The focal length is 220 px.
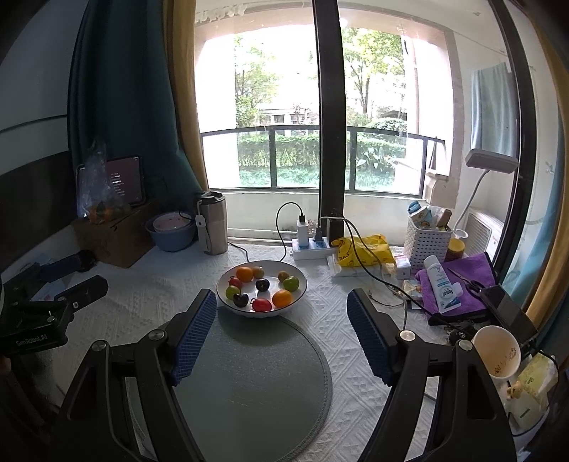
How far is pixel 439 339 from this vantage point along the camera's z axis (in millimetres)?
269

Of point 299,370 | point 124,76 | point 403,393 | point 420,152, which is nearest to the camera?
point 403,393

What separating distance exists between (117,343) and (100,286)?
10.60 inches

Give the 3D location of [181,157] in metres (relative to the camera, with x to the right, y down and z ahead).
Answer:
(-0.256, -0.191, 0.495)

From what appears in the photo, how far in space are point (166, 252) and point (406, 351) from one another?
2.146 ft

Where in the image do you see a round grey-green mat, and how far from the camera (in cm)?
[256,377], 25.9 cm

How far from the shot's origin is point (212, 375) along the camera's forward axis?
258 millimetres

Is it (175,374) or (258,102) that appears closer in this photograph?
(175,374)

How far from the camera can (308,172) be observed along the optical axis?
2.003 m

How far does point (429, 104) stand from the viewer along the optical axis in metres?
1.497

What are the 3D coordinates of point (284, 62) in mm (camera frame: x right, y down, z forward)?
(26, -1445, 1449)

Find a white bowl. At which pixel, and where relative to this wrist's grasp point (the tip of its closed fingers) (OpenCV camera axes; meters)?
(302,286), offset (0.041, 0.069, 0.285)

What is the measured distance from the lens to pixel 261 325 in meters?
0.356

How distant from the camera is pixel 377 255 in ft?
1.476

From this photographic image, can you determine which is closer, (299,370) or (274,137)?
(299,370)

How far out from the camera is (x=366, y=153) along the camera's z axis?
189.4 cm

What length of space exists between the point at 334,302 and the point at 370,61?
2263 mm

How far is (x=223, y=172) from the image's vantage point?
2112 mm

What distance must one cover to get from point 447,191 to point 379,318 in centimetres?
226.5
